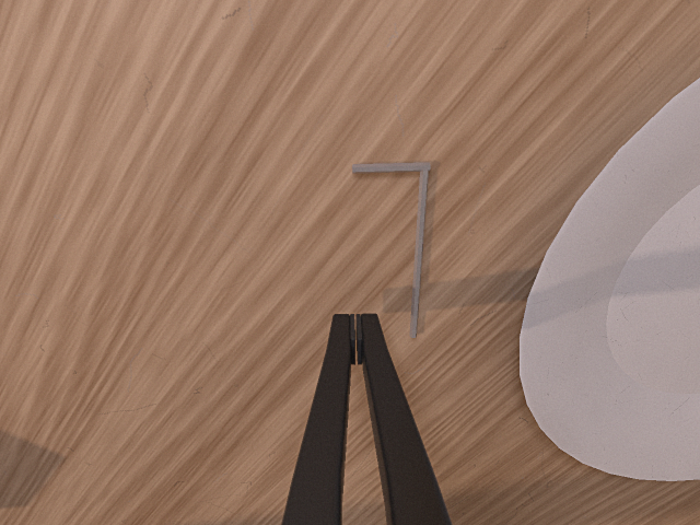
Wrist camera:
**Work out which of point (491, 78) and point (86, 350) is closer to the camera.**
point (491, 78)

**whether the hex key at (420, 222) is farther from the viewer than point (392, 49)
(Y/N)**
Y

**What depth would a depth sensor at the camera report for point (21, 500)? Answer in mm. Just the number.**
220

